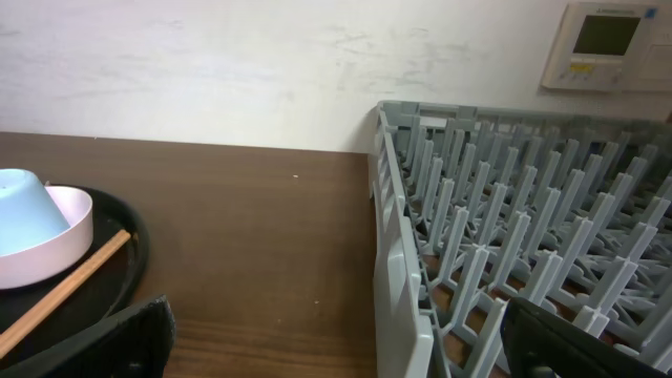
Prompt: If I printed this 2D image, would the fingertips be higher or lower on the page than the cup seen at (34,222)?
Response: lower

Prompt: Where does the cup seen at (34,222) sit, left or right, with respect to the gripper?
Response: left

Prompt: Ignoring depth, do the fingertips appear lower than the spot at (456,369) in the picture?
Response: no

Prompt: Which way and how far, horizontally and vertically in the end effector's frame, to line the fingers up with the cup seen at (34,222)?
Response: left: 10.6 in and down: 3.2 in

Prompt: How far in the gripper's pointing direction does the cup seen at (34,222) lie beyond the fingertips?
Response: 7.4 in

